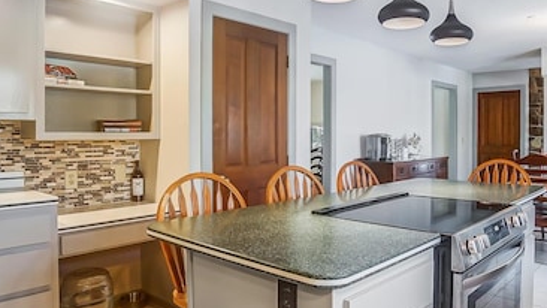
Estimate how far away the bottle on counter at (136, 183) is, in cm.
325.2
